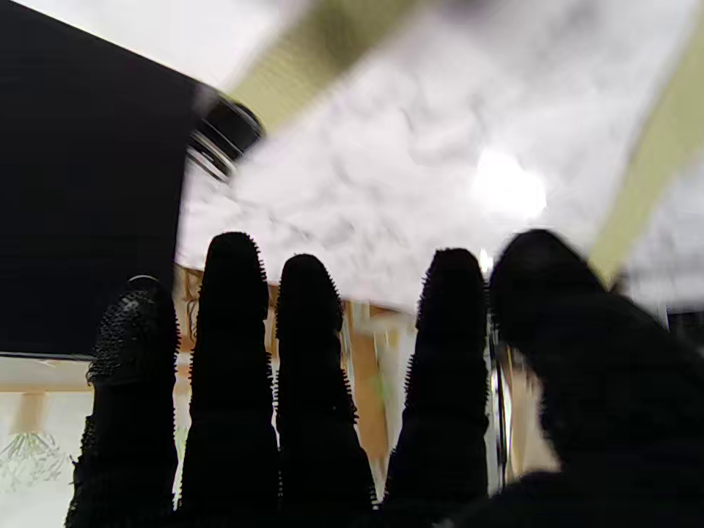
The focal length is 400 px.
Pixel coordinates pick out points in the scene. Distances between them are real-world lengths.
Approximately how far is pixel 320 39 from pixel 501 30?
8.0 centimetres

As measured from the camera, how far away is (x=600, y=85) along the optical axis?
0.220 m

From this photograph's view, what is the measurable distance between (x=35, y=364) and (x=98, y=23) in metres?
0.504

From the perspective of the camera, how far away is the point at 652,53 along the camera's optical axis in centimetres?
19.9

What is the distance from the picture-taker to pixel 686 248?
484 millimetres

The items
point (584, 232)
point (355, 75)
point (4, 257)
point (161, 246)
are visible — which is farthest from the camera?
point (584, 232)

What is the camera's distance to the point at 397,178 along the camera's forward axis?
12.52 inches

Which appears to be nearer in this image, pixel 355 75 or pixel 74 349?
pixel 74 349

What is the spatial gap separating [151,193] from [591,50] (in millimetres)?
215

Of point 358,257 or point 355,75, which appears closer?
point 355,75

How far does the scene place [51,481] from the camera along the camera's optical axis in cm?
47.1

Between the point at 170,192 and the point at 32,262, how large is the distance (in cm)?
6.5

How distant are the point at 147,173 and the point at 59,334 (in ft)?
0.262

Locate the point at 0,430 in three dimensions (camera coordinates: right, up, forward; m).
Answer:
(-0.428, -0.204, 0.443)

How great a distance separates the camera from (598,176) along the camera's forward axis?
0.317 metres

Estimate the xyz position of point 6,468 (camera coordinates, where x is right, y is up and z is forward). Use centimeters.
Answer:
(-41.7, -24.8, 43.8)

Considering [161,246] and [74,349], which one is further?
[161,246]

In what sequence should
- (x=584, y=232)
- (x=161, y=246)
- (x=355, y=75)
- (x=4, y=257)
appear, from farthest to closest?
(x=584, y=232), (x=355, y=75), (x=161, y=246), (x=4, y=257)

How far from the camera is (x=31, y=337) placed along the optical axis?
0.453ft

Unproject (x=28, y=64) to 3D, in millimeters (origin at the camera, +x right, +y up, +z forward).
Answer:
(-135, 84, 155)

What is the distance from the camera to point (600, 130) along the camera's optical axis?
0.260m

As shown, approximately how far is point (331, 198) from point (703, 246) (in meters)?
0.423

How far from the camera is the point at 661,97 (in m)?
0.229
